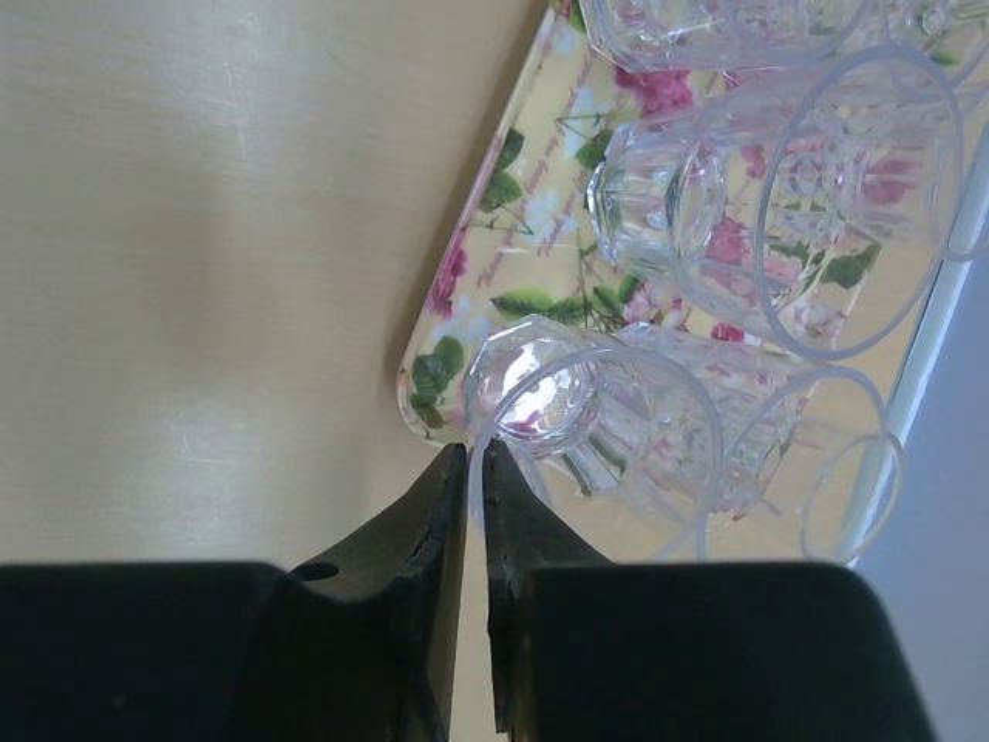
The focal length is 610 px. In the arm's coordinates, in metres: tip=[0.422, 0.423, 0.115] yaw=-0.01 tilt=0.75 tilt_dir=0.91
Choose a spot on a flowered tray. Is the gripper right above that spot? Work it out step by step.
Flowered tray: at (519, 258)
Spot straight below the gripper: (373, 375)
Error right in the image ≈ 0.056 m
Error up in the image ≈ 0.037 m
Image right, in the arm's axes = (cos(yaw), sin(yaw)) = (cos(-0.01), sin(-0.01)) = (1.000, -0.010)
Image up, in the arm's axes = (-sin(yaw), cos(yaw)) = (0.010, 1.000)
Move = error right × image right + error up × image up = 0.056 × (1.000, -0.010) + 0.037 × (0.010, 1.000) = (0.056, 0.036) m
Target = tip + move = (0.422, 0.423) + (0.056, 0.036) = (0.478, 0.459) m
Length of the move = √(0.056² + 0.036²) = 0.067 m
Lined up (within 0.02 m)? 0.067 ≥ 0.02, so no
